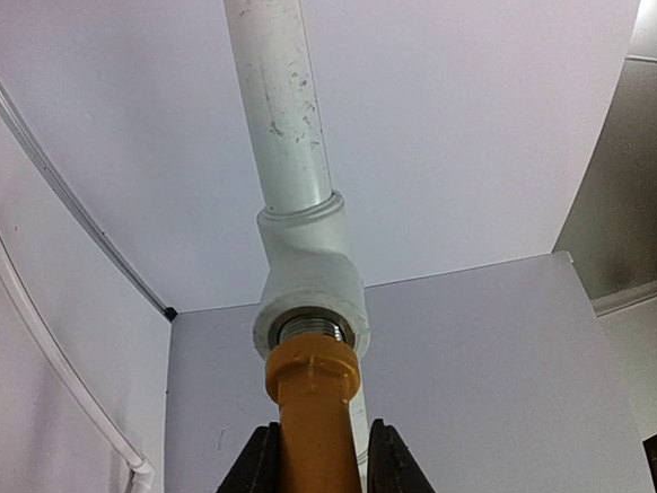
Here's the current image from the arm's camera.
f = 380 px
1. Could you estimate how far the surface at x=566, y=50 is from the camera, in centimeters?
Approximately 43.9 cm.
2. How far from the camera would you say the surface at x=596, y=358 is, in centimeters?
Approximately 66.3 cm.
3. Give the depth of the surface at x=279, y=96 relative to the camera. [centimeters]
Approximately 11.6 cm.
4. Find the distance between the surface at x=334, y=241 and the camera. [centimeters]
Approximately 13.8 cm.
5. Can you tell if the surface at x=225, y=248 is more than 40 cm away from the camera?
Yes.
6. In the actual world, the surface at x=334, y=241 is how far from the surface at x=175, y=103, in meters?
Approximately 0.416 m.
